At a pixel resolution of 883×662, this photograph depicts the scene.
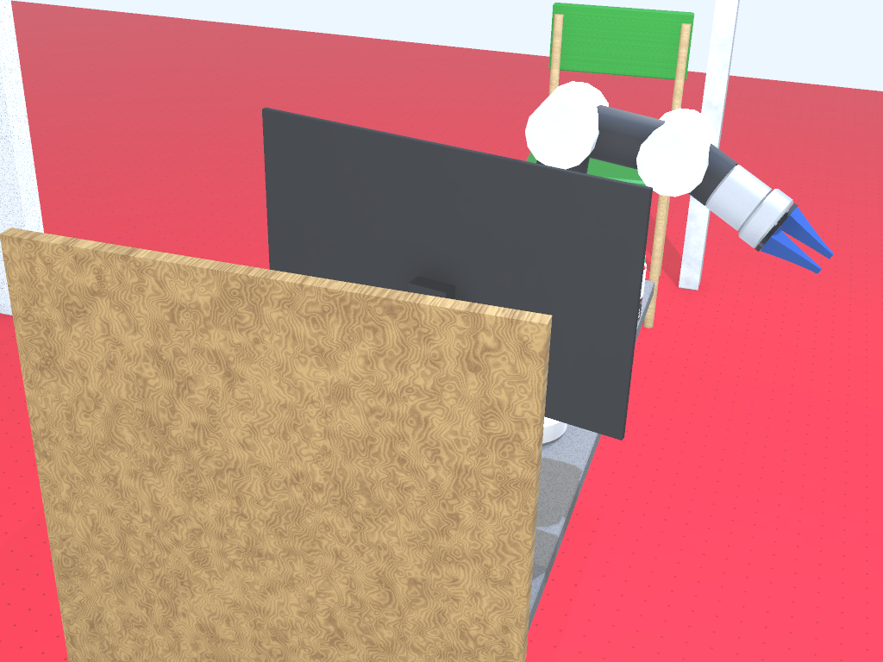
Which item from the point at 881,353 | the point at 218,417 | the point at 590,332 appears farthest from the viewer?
the point at 881,353

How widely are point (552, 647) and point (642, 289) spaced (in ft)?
2.52

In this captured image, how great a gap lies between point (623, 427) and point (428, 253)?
0.33 meters

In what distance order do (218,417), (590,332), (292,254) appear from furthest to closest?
1. (292,254)
2. (590,332)
3. (218,417)

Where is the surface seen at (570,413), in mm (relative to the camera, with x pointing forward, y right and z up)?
(1492, 163, -104)

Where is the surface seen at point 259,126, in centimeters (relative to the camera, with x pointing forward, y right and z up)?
(515.2, -79.5, 89.2)

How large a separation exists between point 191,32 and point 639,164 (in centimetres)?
555.0

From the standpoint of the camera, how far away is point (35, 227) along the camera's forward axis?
133.59 inches

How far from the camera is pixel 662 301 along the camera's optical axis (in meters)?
3.71

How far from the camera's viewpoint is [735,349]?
11.273 feet

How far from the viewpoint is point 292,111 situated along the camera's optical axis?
5350 millimetres

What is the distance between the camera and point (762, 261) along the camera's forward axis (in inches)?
157.40

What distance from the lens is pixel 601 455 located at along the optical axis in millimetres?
2927

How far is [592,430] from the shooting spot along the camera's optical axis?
1.49 meters

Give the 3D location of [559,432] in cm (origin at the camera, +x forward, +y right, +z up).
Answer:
(169.6, 16.9, -14.5)

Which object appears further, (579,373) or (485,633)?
(579,373)

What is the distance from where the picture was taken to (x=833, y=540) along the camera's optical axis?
8.678 ft

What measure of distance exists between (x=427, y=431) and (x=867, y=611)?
158.9 cm

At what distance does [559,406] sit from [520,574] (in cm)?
29.7

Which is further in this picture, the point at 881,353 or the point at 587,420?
the point at 881,353

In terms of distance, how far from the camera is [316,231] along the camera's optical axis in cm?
158.1

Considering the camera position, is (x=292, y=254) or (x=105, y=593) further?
(x=292, y=254)

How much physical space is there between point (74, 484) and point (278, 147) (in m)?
0.50
